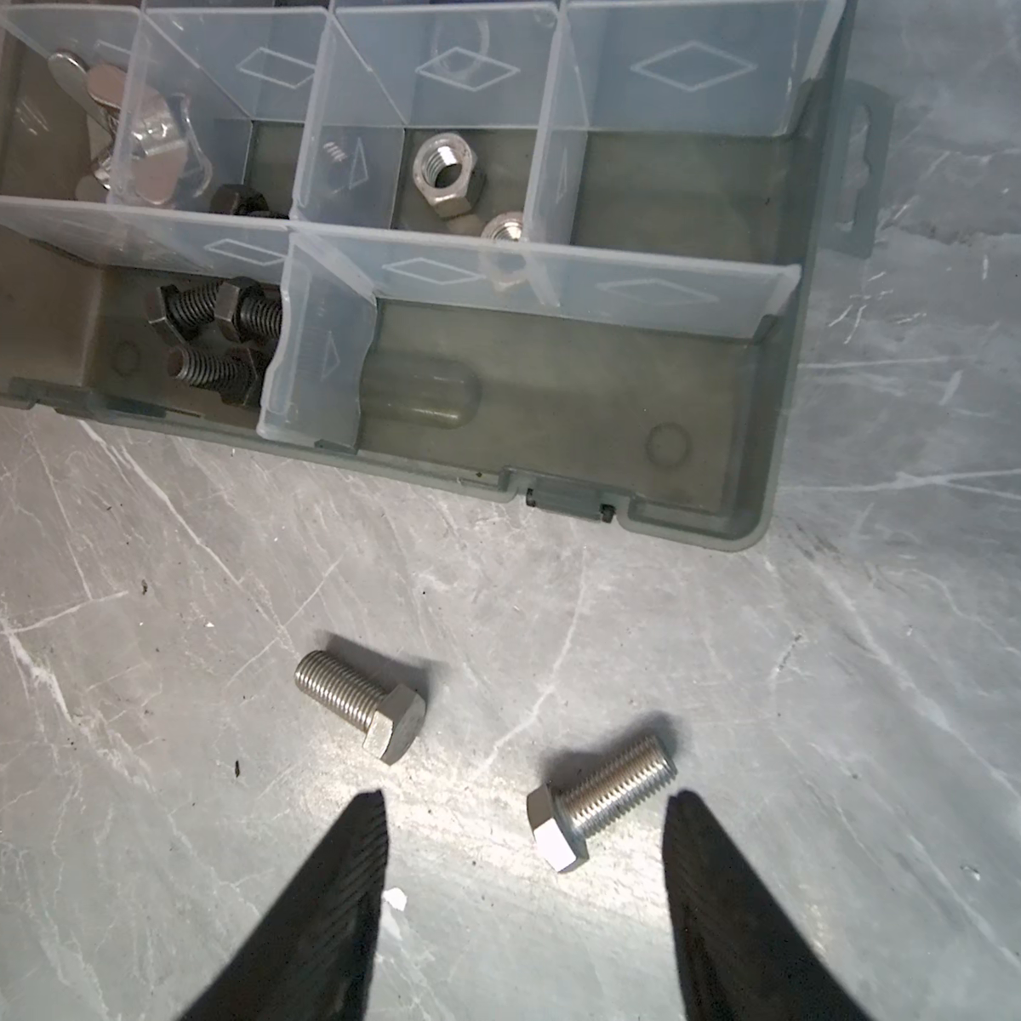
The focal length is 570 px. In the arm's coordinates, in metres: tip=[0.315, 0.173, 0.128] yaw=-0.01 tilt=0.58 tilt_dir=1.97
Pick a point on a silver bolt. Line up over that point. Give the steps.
Silver bolt: pixel (568, 817)
Spot straight below the gripper: (600, 664)
Offset right in the picture ≈ -0.009 m
Offset up in the picture ≈ -0.044 m
Picture right, in the arm's axes = (cos(yaw), sin(yaw)) = (cos(-0.01), sin(-0.01)) = (1.000, -0.010)
Picture up, in the arm's axes = (-sin(yaw), cos(yaw)) = (0.010, 1.000)
Move = offset right × picture right + offset up × picture up = -0.009 × (1.000, -0.010) + (-0.044) × (0.010, 1.000) = (-0.009, -0.044) m
Goal = tip + move = (0.315, 0.173) + (-0.009, -0.044) = (0.306, 0.129) m
Distance to move = √((-0.009)² + (-0.044)²) = 0.045 m
Lined up already (within 0.02 m)? 0.045 ≥ 0.02, so no
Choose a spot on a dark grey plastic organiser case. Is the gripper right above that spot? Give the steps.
Dark grey plastic organiser case: pixel (568, 367)
Spot straight below the gripper: (600, 664)
Offset right in the picture ≈ -0.010 m
Offset up in the picture ≈ 0.101 m
Picture right, in the arm's axes = (cos(yaw), sin(yaw)) = (cos(-0.01), sin(-0.01)) = (1.000, -0.010)
Picture up, in the arm's axes = (-sin(yaw), cos(yaw)) = (0.010, 1.000)
Move = offset right × picture right + offset up × picture up = -0.010 × (1.000, -0.010) + 0.101 × (0.010, 1.000) = (-0.009, 0.101) m
Goal = tip + move = (0.315, 0.173) + (-0.009, 0.101) = (0.306, 0.274) m
Distance to move = √((-0.009)² + 0.101²) = 0.101 m
Lined up (within 0.02 m)? 0.101 ≥ 0.02, so no
